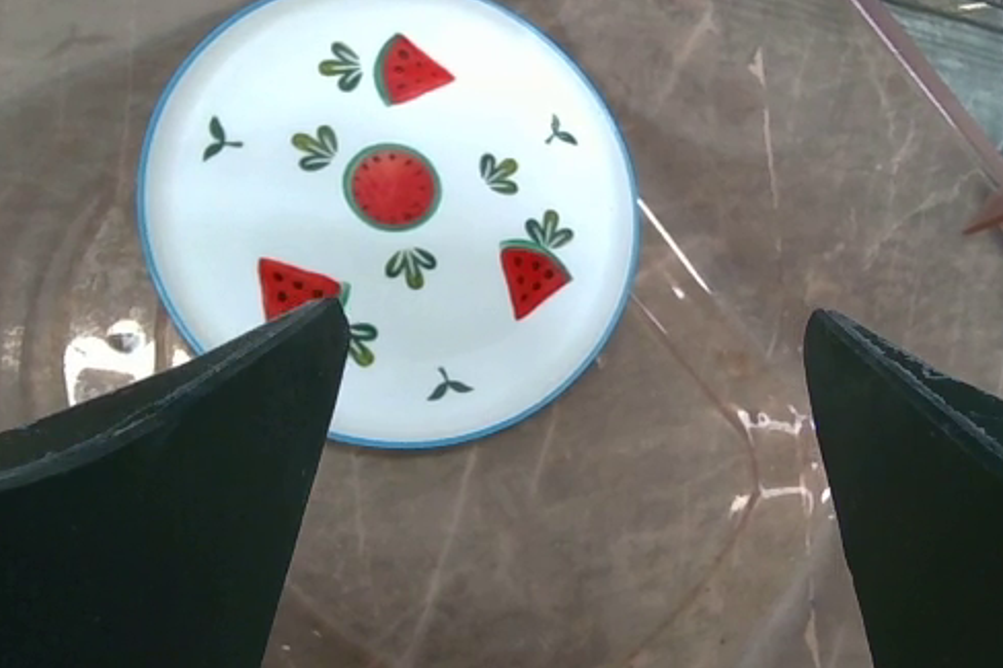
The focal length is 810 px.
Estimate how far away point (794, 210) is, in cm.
44.6
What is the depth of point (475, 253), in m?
0.354
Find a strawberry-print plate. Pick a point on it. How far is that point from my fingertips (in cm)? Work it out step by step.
Where the fingertips would meet: at (571, 325), depth ≈ 14.9 cm
Strawberry-print plate: at (375, 142), depth ≈ 35.0 cm
Ahead = object depth - fingertip depth = 35.0 - 14.9 = 20.1 cm
Right of the fingertips ≈ -9.3 cm
Down from the fingertips ≈ -5.5 cm
Straight-line distance = sqrt(ahead^2 + right^2 + down^2) = sqrt(20.1^2 + (-9.3)^2 + (-5.5)^2) = 22.8 cm
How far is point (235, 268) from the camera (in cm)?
31.3
